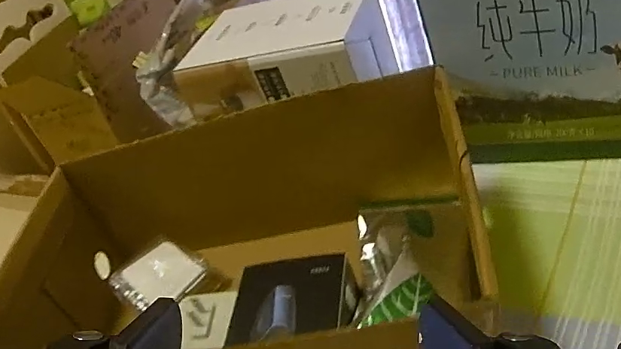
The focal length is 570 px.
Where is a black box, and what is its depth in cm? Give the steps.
Pixel: (287, 298)
Endpoints: (234, 306), (357, 286)
Size in pixels = sqrt((357 - 234)**2 + (306 - 286)**2) = 125 px
True size ~ 8.5 cm
Distance from the camera = focal length * true size / size in pixels = 570 * 8.5 / 125 = 38.8 cm
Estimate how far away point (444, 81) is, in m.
0.35
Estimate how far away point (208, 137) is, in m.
0.42
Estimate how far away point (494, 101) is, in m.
0.42
